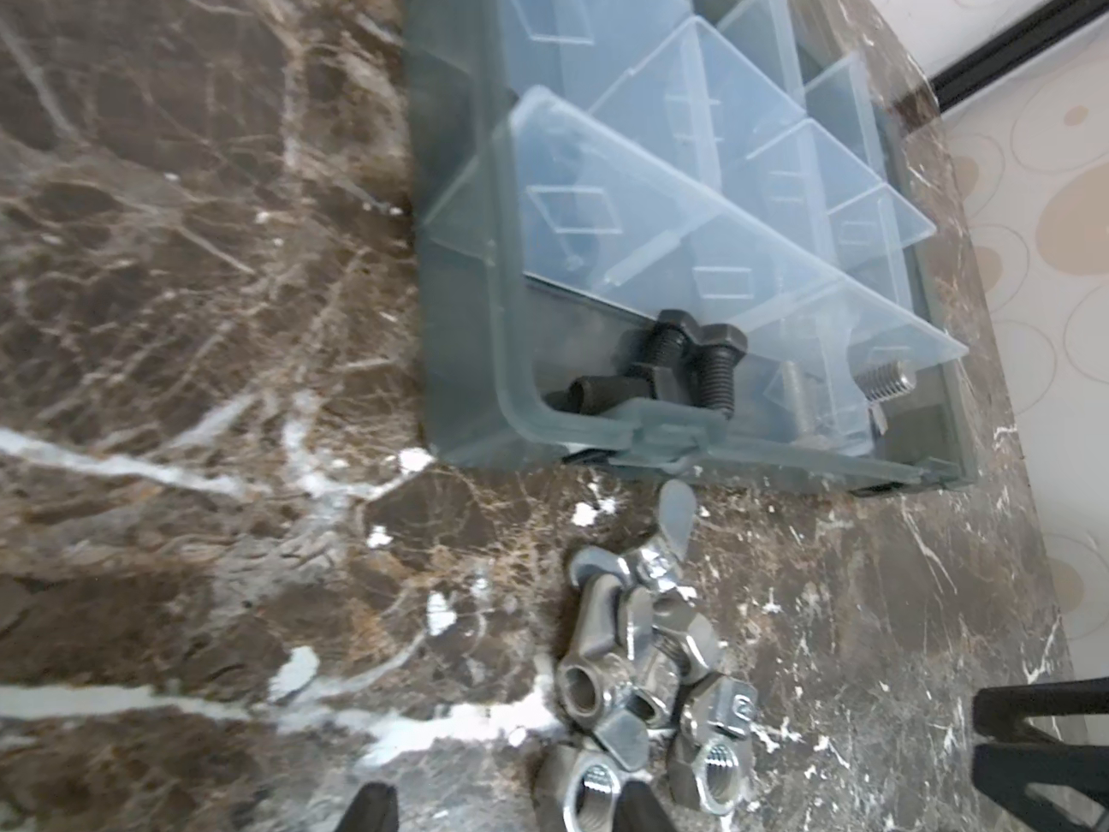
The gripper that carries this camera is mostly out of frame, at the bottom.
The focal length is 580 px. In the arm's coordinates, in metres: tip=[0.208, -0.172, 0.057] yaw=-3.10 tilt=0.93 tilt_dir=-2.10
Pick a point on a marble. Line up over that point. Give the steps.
Marble: pixel (101, 583)
Where the gripper would land: (364, 779)
Offset right in the image ~ -0.056 m
Offset up in the image ~ 0.038 m
Image right, in the arm's axes = (cos(yaw), sin(yaw)) = (cos(-3.10), sin(-3.10)) = (-0.999, -0.042)
Image up, in the arm's axes = (-sin(yaw), cos(yaw)) = (0.042, -0.999)
Move = offset right * image right + offset up * image up = -0.056 * (-0.999, -0.042) + 0.038 * (0.042, -0.999) = (0.058, -0.036) m
New position = tip + move = (0.208, -0.172) + (0.058, -0.036) = (0.266, -0.208) m
Distance to move = sqrt(0.058**2 + (-0.036)**2) = 0.068 m
Lined up before the move (within 0.02 m)? 0.068 >= 0.02, so no
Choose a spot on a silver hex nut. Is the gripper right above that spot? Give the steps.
Silver hex nut: pixel (580, 779)
Where the gripper would land: (364, 779)
Offset right in the image ~ 0.061 m
Offset up in the image ~ -0.005 m
Image right, in the arm's axes = (cos(yaw), sin(yaw)) = (cos(-3.10), sin(-3.10)) = (-0.999, -0.042)
Image up, in the arm's axes = (-sin(yaw), cos(yaw)) = (0.042, -0.999)
Move = offset right * image right + offset up * image up = 0.061 * (-0.999, -0.042) + (-0.005) * (0.042, -0.999) = (-0.061, 0.002) m
New position = tip + move = (0.208, -0.172) + (-0.061, 0.002) = (0.147, -0.170) m
Distance to move = sqrt((-0.061)**2 + 0.002**2) = 0.061 m
Lined up (within 0.02 m)? 0.061 >= 0.02, so no
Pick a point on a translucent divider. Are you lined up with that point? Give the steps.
Translucent divider: pixel (580, 26)
Where the gripper would land: (364, 779)
Offset right in the image ~ 0.040 m
Offset up in the image ~ 0.202 m
Image right, in the arm's axes = (cos(yaw), sin(yaw)) = (cos(-3.10), sin(-3.10)) = (-0.999, -0.042)
Image up, in the arm's axes = (-sin(yaw), cos(yaw)) = (0.042, -0.999)
Move = offset right * image right + offset up * image up = 0.040 * (-0.999, -0.042) + 0.202 * (0.042, -0.999) = (-0.031, -0.203) m
New position = tip + move = (0.208, -0.172) + (-0.031, -0.203) = (0.177, -0.375) m
Distance to move = sqrt((-0.031)**2 + (-0.203)**2) = 0.205 m
Lined up (within 0.02 m)? 0.205 >= 0.02, so no
